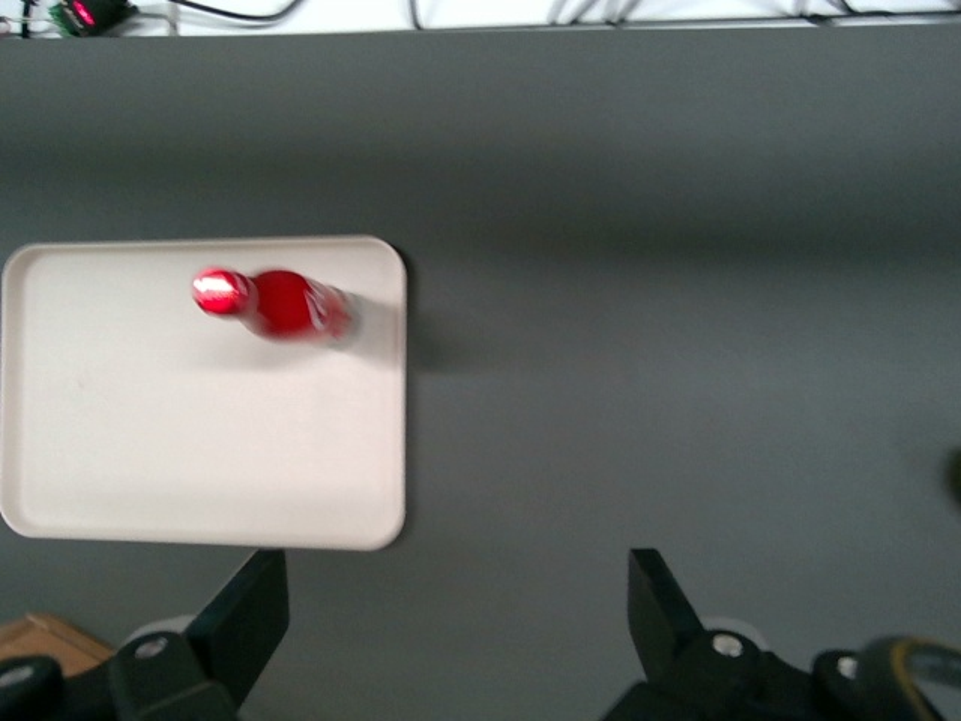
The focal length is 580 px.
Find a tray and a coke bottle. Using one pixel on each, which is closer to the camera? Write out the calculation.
Tray: pixel (180, 436), depth ≈ 52.0 cm
Coke bottle: pixel (278, 304), depth ≈ 37.3 cm
Depths: 37.3 < 52.0
Closer to the camera: coke bottle
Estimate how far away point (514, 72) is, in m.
0.500
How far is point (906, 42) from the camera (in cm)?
47.5
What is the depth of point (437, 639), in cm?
49.9
